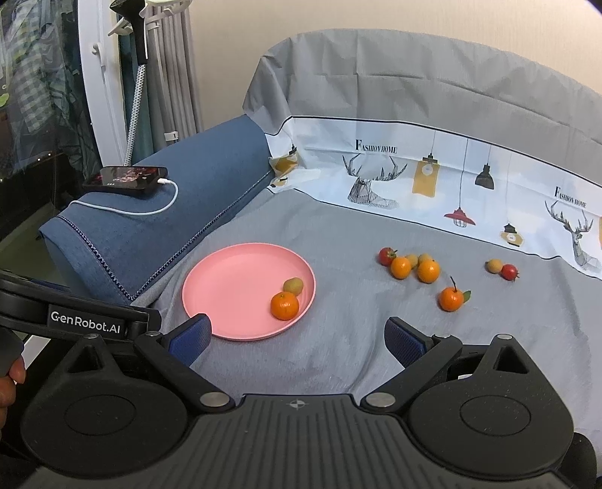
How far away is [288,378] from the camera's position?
313mm

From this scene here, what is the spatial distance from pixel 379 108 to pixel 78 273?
28.19 inches

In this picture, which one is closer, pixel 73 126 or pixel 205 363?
pixel 205 363

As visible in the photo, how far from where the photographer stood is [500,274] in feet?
1.414

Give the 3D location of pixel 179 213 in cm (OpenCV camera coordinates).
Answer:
(-19.8, -6.4, 43.8)

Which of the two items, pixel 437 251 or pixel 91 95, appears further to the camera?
pixel 91 95

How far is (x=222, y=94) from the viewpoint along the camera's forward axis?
3.184ft

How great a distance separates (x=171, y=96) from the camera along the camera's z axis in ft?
2.828

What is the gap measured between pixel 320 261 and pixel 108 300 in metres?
0.345

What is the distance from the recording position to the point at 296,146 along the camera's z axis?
0.711m

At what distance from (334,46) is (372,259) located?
578 millimetres

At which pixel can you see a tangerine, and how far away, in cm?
[284,306], 36.8 cm

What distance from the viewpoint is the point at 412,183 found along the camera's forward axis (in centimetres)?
66.7

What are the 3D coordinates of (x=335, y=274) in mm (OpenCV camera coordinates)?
(59, 36, 457)

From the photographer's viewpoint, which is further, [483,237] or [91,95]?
[91,95]

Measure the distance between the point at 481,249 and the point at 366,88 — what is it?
1.563ft

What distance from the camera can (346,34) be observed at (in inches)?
23.01

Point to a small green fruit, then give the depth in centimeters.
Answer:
(292, 286), 40.7 centimeters

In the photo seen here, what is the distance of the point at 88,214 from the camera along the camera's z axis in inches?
12.89

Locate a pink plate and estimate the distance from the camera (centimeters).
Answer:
[233, 286], 43.0 centimeters
